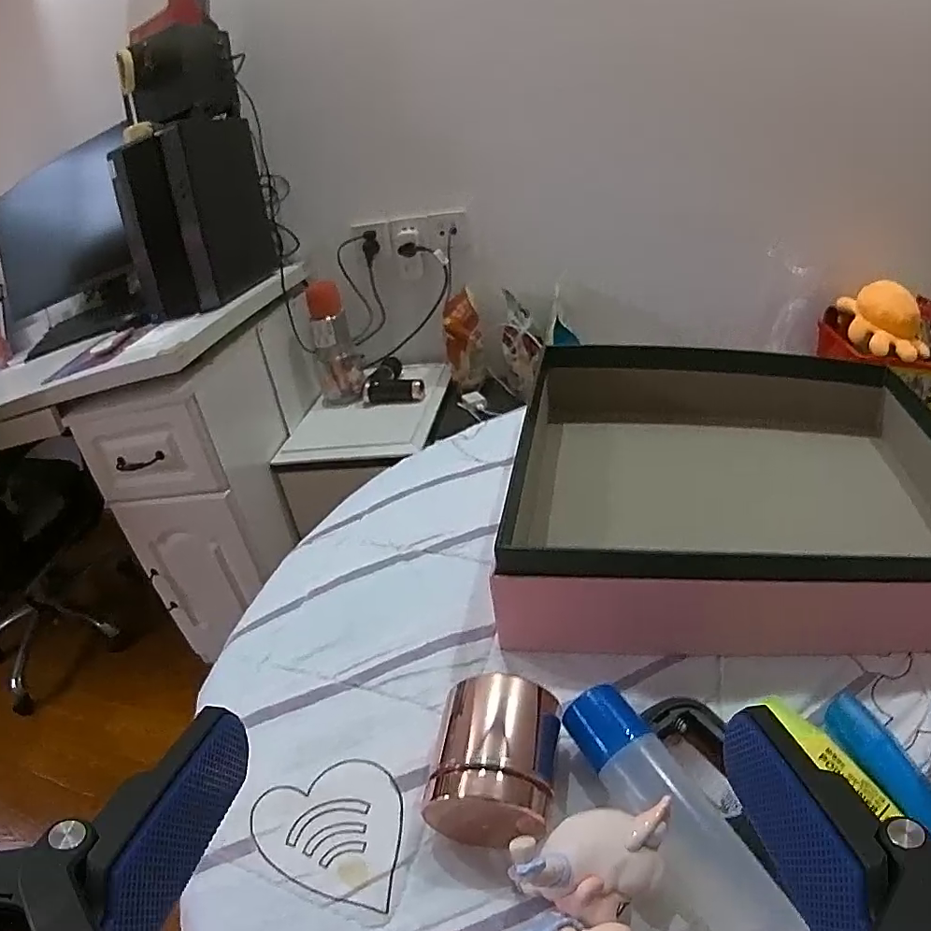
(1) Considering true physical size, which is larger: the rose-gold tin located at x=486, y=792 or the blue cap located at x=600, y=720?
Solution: the rose-gold tin
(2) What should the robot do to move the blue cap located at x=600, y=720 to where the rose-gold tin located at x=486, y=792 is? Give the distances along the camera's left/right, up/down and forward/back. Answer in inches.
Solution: 1.6 inches to the left, 0.7 inches down, 0.9 inches back
